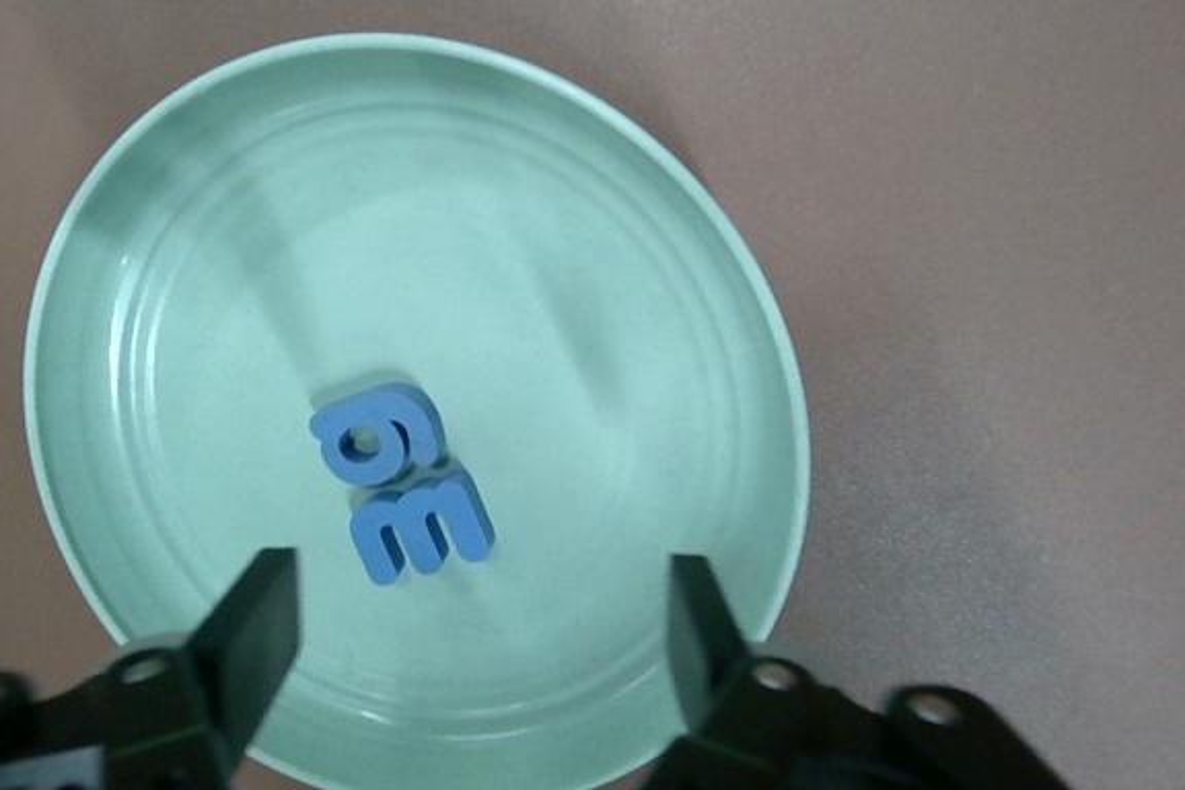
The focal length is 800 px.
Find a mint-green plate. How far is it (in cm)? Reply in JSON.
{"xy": [350, 212], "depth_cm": 20.7}
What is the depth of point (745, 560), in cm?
19.3
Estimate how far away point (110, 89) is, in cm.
21.6
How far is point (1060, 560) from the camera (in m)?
0.198
